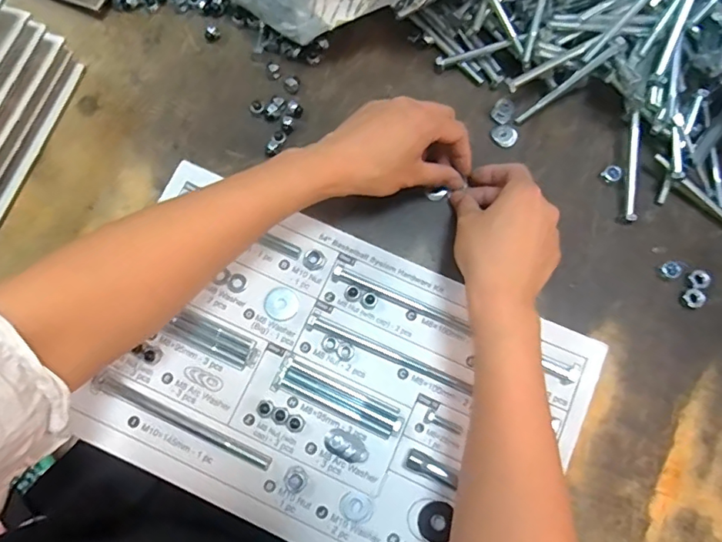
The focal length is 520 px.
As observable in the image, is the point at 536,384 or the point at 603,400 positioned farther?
the point at 603,400

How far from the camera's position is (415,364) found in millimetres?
426

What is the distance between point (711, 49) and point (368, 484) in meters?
0.47

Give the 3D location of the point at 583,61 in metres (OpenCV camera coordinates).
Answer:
(0.195, -0.183, 0.451)

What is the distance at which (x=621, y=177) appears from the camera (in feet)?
1.51

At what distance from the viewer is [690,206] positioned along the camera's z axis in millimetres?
470

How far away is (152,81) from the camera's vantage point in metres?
0.49

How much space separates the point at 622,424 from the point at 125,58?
0.55 m

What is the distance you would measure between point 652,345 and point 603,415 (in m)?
0.08

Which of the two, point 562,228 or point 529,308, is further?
point 562,228

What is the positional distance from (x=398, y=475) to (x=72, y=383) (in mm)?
241

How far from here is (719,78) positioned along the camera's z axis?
0.48 m

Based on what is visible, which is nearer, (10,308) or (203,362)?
(10,308)

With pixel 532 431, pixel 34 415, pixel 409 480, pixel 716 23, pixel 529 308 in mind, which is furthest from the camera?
pixel 716 23

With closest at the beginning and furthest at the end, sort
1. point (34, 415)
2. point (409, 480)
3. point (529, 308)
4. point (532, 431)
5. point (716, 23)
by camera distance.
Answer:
point (34, 415) → point (532, 431) → point (529, 308) → point (409, 480) → point (716, 23)

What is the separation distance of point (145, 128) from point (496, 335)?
1.201 ft

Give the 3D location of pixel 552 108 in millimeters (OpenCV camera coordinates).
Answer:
(180, -152, 485)

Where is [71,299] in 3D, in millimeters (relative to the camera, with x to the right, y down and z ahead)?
(-166, 16, 295)

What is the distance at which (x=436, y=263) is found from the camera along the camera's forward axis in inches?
17.66

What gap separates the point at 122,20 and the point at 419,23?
290 millimetres

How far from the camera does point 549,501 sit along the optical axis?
307mm

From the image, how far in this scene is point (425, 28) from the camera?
496mm

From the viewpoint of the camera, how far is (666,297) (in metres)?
0.44
